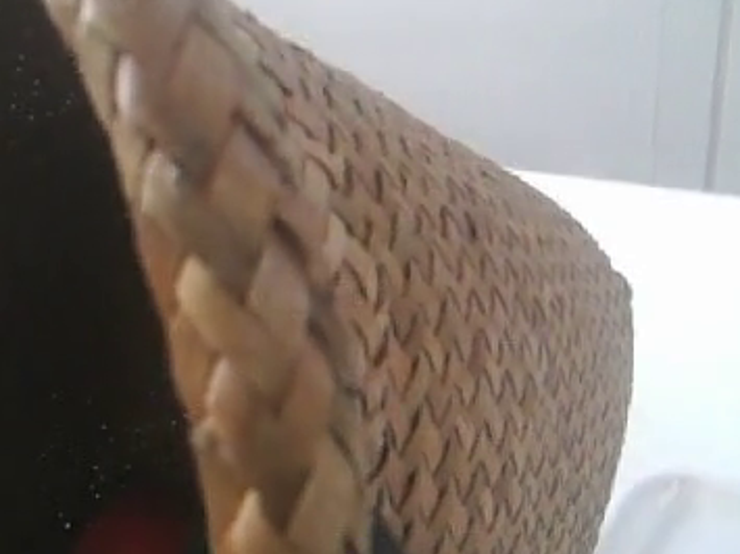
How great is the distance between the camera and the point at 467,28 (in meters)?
0.78

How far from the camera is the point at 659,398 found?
0.55 meters

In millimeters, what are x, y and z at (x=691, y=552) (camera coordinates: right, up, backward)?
(142, -123, -471)

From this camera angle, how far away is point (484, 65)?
2.577 ft

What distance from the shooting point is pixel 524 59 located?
2.468 ft

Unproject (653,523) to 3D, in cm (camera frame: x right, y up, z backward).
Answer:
(13.0, -11.4, -48.6)

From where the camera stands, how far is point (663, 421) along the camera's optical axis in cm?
53.6

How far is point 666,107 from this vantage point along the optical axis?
2.324ft

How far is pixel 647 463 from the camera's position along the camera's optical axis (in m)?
0.51

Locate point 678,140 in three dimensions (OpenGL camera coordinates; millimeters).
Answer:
(205, 91, -716)

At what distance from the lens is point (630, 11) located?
0.69 metres

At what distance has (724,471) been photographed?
50.7cm
